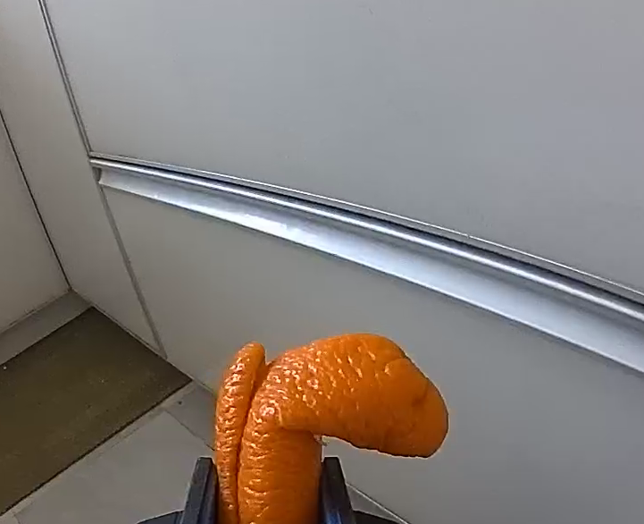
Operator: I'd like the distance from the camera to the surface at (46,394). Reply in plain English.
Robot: Measured from the camera, the surface at (46,394) is 0.889 metres away.
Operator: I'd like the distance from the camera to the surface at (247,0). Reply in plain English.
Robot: Measured from the camera, the surface at (247,0) is 0.326 metres away.
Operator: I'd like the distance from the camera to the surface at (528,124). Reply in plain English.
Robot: Measured from the camera, the surface at (528,124) is 0.240 metres away.
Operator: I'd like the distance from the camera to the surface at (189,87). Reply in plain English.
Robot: Measured from the camera, the surface at (189,87) is 0.418 metres away.
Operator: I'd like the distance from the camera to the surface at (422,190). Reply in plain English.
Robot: Measured from the camera, the surface at (422,190) is 0.305 metres away.
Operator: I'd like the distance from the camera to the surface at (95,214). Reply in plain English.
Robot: Measured from the camera, the surface at (95,214) is 0.715 metres away.
